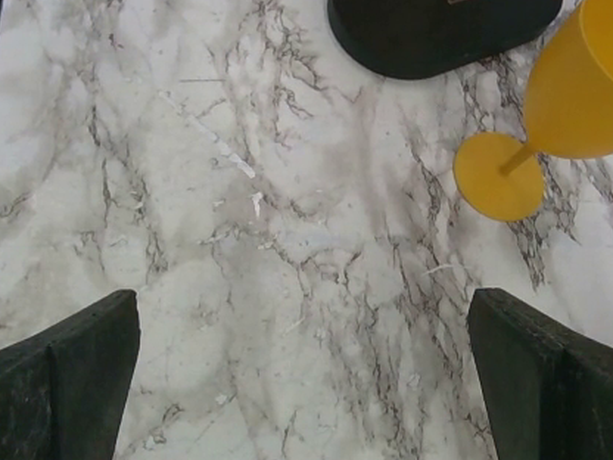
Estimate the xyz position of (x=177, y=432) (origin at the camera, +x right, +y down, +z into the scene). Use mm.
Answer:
(-75, 118, 340)

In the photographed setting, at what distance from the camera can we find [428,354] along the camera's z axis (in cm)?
38.3

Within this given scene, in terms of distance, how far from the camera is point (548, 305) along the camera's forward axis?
0.412m

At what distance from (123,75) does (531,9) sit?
0.336m

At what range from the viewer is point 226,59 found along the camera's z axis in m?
0.430

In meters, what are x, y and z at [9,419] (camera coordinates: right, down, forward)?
(-0.045, 0.028, 0.088)

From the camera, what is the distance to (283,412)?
35.5 centimetres

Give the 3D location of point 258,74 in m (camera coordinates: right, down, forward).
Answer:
(-0.035, -0.115, 0.431)

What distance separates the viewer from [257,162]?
0.407 metres

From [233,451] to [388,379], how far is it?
0.347ft

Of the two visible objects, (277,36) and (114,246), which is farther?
(277,36)

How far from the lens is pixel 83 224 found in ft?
1.216

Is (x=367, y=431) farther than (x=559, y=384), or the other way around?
(x=367, y=431)

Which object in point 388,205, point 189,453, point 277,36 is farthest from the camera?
point 277,36

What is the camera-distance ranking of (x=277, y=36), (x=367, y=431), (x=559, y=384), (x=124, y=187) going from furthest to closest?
1. (x=277, y=36)
2. (x=124, y=187)
3. (x=367, y=431)
4. (x=559, y=384)

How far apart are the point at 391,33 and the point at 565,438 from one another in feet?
1.320

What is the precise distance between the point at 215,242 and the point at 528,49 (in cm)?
31.8

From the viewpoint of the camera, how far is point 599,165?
18.22 inches

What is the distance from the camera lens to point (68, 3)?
42.2cm

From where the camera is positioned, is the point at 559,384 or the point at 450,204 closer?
the point at 559,384

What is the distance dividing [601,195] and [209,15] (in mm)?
338

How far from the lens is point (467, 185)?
1.411ft

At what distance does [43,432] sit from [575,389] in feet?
0.285
